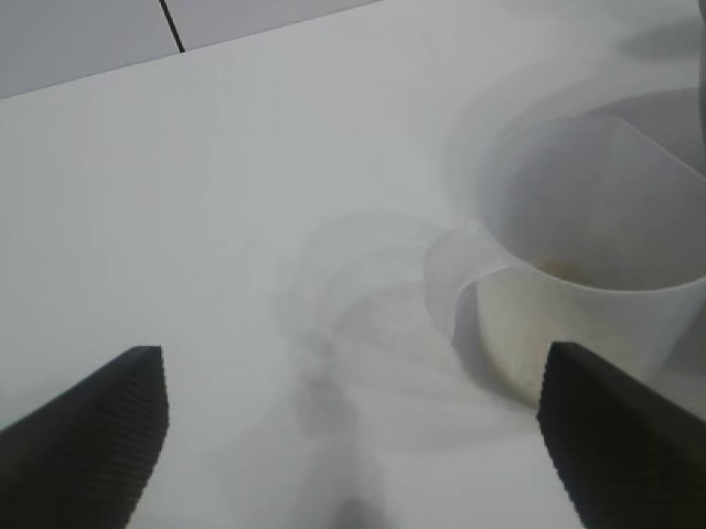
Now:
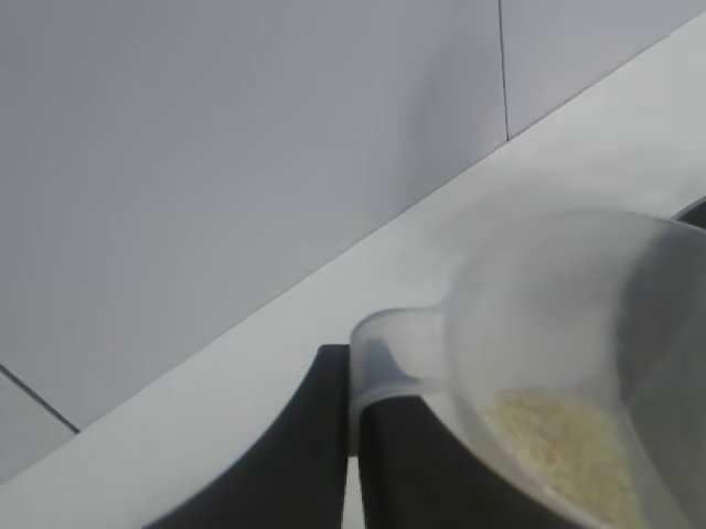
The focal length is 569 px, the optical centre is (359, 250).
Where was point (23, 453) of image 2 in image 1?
[137, 49]
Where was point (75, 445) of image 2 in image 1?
[179, 61]
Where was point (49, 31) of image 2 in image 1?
out of view
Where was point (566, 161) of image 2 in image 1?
out of view
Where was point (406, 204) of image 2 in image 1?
out of view
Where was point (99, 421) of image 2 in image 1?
[202, 50]
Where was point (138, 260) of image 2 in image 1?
out of view
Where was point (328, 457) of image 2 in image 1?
on the gripper
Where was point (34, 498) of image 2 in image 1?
[139, 85]
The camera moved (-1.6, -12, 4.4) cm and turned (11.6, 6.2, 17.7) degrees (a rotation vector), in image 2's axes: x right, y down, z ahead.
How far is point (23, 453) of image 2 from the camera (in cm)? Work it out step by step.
Match in image 1: (137, 49)
Lens distortion: small
With the camera's turn undone = (137, 49) rotated by (-11.6, -6.2, -17.7) degrees = (39, 249)
Parallax in y = 249 - 453 = -204 px
Pixels from centre = 249 - 250 = -1 px
Depth = (focal length · move down - pixels from centre · move ahead) / parallax = (569 · (-12) - (-1) · 4.4) / (-204) = (-6828 - (-4.4)) / (-204) = -6823.6 / (-204) = 33.4 cm
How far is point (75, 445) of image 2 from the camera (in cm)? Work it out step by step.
Match in image 1: (179, 61)
Lens distortion: small
With the camera's turn undone = (179, 61) rotated by (-11.6, -6.2, -17.7) degrees = (85, 248)
Parallax in y = 248 - 445 = -197 px
Pixels from centre = 248 - 250 = -2 px
Depth = (focal length · move down - pixels from centre · move ahead) / parallax = (569 · (-12) - (-2) · 4.4) / (-197) = (-6828 - (-8.8)) / (-197) = -6819.2 / (-197) = 34.6 cm
